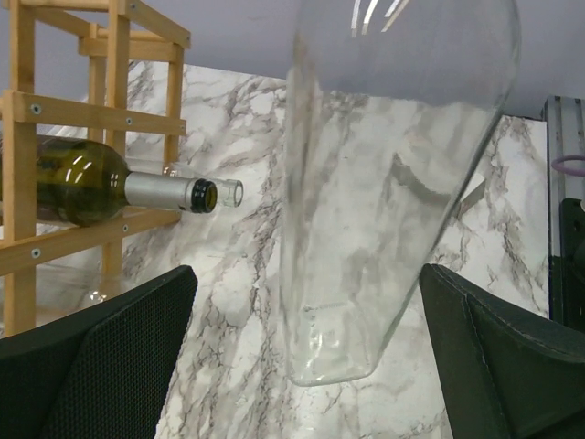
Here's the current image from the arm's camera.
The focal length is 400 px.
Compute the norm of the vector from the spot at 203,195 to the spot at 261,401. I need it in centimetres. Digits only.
20.1
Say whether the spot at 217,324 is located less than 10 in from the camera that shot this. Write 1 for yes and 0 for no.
0
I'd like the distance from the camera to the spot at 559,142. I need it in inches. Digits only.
20.9
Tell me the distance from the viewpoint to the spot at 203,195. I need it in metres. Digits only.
0.323
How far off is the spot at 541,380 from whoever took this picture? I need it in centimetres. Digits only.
6.7
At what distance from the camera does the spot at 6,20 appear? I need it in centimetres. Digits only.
57.2
